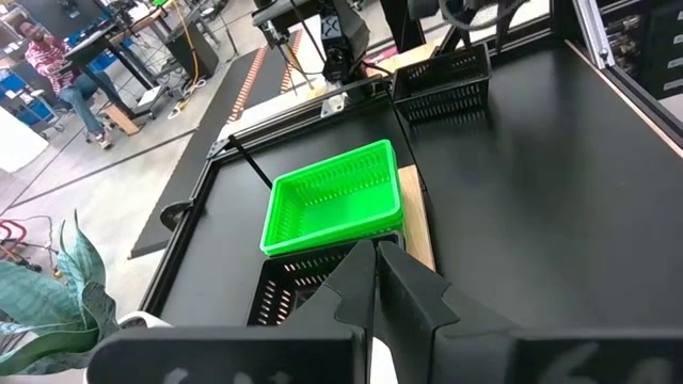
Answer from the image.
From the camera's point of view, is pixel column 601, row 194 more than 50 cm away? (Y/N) N
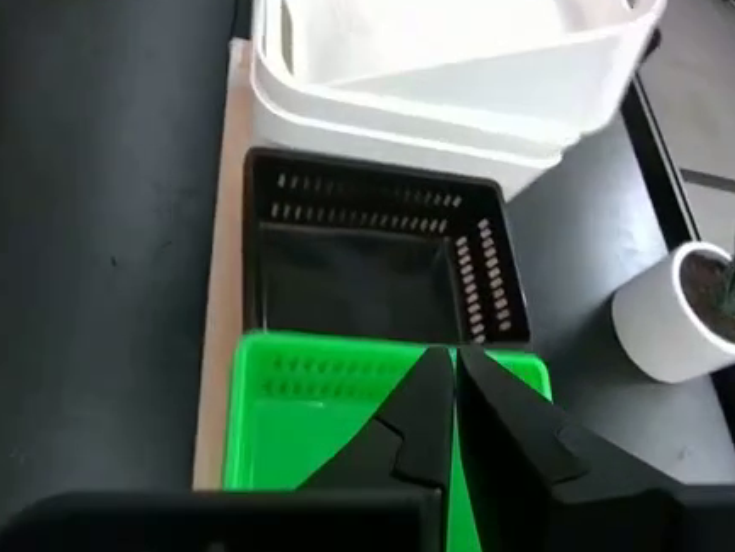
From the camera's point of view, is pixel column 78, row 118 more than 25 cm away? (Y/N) Y
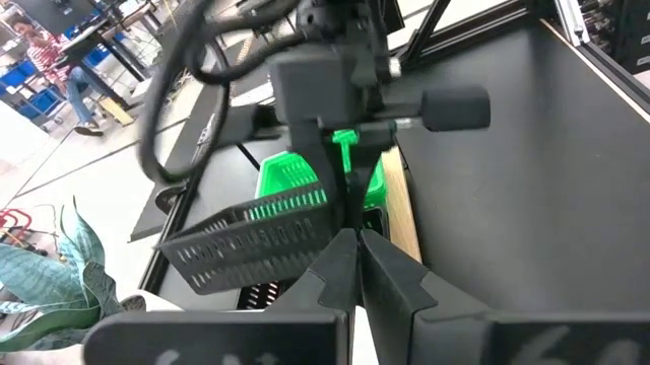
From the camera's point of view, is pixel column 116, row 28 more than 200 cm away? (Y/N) Y
